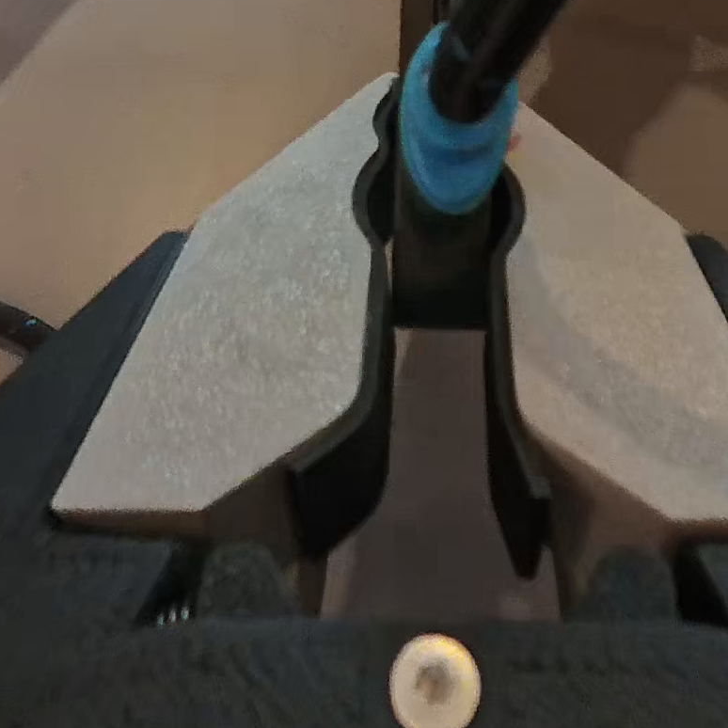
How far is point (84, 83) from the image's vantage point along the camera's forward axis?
0.675 ft

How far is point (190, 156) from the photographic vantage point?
7.84 inches

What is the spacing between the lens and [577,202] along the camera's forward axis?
0.316 feet

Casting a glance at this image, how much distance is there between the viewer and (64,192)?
198mm

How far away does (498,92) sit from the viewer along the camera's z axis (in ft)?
0.23

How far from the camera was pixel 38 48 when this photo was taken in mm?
209

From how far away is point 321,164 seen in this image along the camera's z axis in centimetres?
10.5
